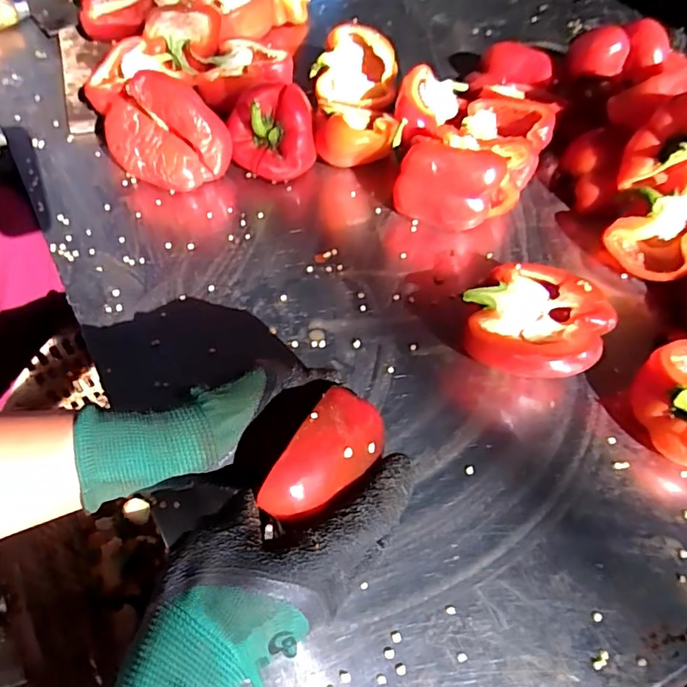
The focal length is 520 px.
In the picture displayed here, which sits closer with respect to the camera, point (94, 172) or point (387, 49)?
point (94, 172)

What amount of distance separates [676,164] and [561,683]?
42.4 centimetres

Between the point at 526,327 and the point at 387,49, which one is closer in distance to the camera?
the point at 526,327

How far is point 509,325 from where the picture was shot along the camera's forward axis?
41.3cm

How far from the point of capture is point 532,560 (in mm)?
345

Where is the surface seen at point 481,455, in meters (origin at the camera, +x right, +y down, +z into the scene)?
(0.099, 0.085, 0.389)

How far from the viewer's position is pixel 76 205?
49.8 centimetres

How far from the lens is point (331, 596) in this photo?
0.221 metres

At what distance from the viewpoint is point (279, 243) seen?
50.0 centimetres

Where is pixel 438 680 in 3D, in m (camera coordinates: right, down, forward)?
(0.056, 0.201, 0.293)

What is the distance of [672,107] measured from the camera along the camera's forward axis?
498 millimetres

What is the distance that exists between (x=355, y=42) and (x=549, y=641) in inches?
23.32

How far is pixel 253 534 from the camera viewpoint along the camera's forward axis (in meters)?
0.222

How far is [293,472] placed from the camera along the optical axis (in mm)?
243

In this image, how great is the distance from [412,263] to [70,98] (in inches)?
16.97

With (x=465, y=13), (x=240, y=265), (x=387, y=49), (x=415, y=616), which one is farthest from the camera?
(x=465, y=13)

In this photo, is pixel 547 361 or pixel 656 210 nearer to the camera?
pixel 547 361

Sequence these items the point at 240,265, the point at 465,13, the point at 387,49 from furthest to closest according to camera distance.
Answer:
the point at 465,13
the point at 387,49
the point at 240,265

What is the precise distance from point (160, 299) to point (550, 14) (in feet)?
2.179

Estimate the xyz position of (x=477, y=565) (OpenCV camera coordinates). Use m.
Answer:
(0.086, 0.148, 0.338)

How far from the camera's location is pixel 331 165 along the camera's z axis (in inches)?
22.09

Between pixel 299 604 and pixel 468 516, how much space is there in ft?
0.596

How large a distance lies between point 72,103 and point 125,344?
0.339 meters
